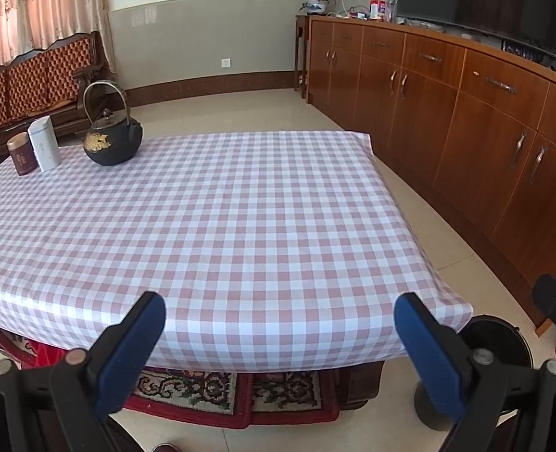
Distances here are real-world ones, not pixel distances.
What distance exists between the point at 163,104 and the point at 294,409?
2.683 metres

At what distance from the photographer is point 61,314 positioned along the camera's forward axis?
299mm

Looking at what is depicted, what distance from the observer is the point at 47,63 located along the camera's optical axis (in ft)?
5.613

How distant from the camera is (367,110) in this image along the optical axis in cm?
154.8

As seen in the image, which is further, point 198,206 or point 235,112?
point 235,112

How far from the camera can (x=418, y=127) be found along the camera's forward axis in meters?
1.182

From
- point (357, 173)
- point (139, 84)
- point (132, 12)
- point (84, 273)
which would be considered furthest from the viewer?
point (139, 84)

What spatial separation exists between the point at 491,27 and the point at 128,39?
8.935 feet

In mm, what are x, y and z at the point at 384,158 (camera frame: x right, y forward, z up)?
(583, 1509, 364)

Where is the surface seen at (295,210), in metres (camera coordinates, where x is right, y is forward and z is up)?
(0.026, 0.456, 0.023)

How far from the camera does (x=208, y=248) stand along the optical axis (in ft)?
1.289

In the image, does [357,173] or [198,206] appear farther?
[357,173]

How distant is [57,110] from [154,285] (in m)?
2.188

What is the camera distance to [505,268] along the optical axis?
0.842 m

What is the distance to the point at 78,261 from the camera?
36.1 cm

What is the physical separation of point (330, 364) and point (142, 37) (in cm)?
281.9

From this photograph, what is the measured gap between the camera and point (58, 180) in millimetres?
544

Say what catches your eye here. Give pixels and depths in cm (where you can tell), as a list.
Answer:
- white tin (44, 149): 55.1 cm
- dark red tin (22, 156)
- table (208, 231): 42.0 cm
- patterned red rug (232, 395): 53.8 cm
- black kettle (113, 137): 53.8 cm
- wooden sofa (34, 92)
